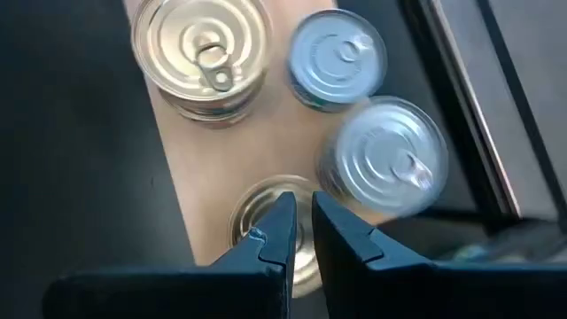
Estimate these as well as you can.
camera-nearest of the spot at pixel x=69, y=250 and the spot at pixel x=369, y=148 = spot at pixel x=369, y=148
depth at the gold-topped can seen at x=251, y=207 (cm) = 22.9
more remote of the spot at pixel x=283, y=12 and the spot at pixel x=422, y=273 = spot at pixel x=283, y=12
